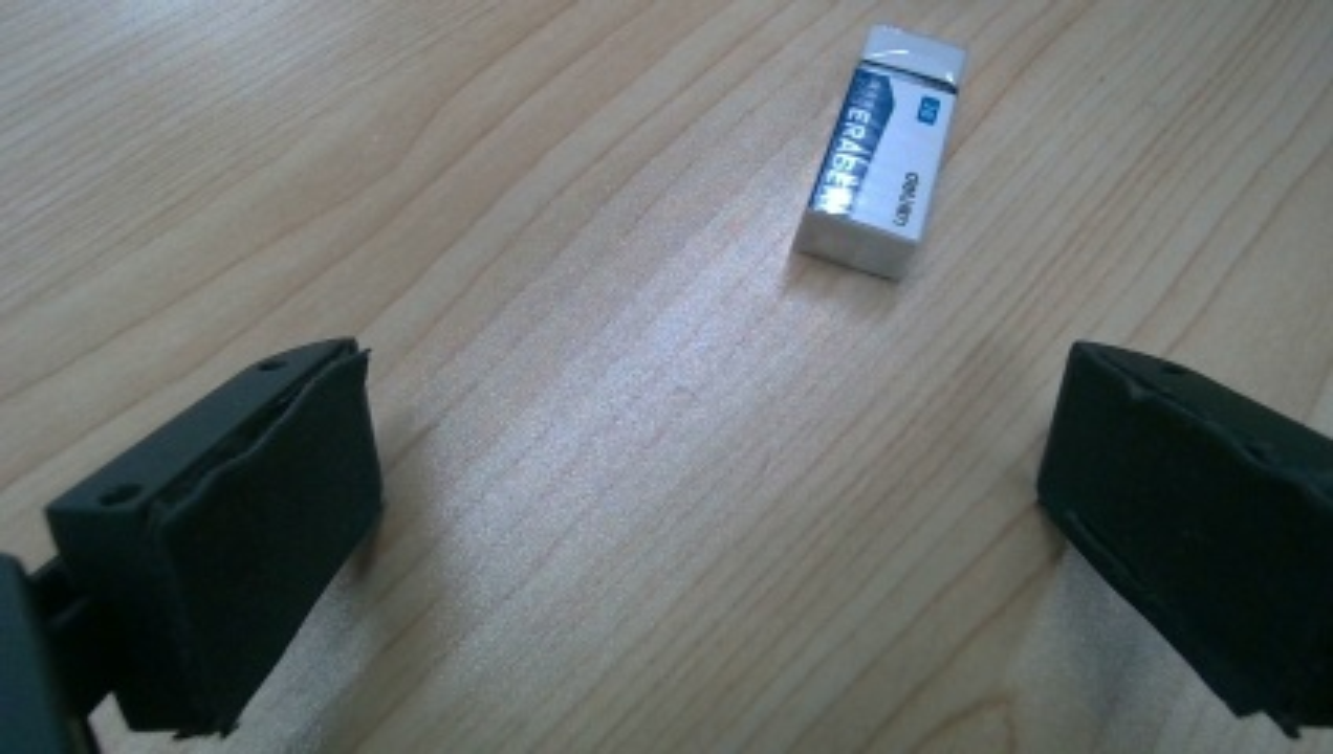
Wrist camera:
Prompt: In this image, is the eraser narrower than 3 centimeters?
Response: yes

